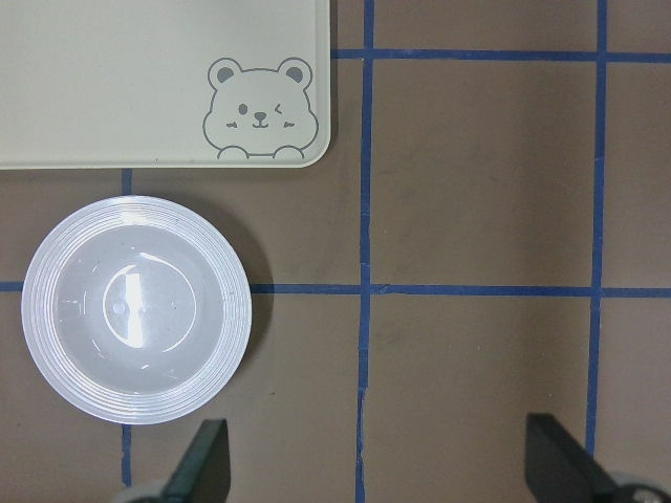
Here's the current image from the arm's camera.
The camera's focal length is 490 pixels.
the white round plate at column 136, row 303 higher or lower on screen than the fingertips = higher
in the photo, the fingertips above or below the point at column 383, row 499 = above
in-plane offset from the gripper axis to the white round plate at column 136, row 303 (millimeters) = left 219 and down 33
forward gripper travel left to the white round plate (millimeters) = 337
